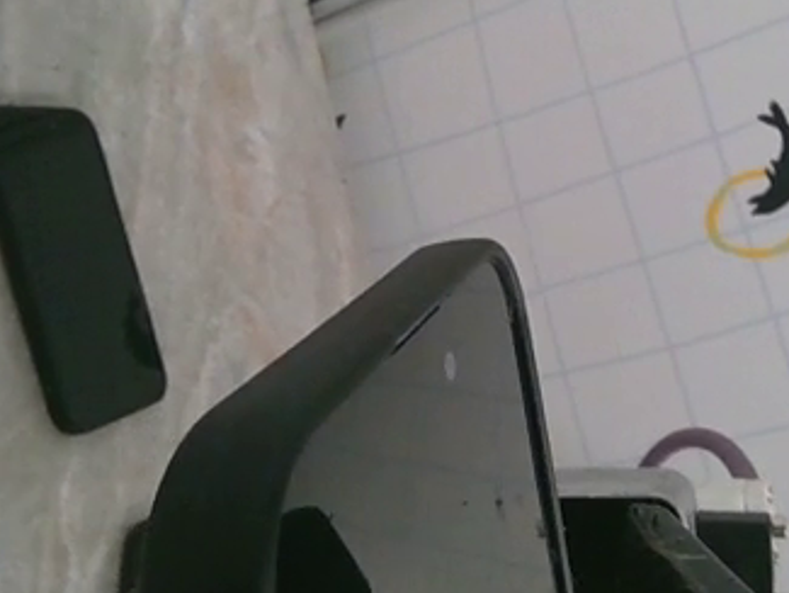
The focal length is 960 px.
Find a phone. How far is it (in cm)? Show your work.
Position in the image: (42, 166)
Endpoints: (24, 108), (115, 418)
Apparent size = sqrt((115 - 24)^2 + (418 - 108)^2) = 323 px
Physical size: about 14.8 cm
Depth = focal length * physical size / apparent size = 960 * 14.8 / 323 = 44.0 cm
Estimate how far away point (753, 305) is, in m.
0.718
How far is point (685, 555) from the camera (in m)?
0.080
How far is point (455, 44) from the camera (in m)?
0.816
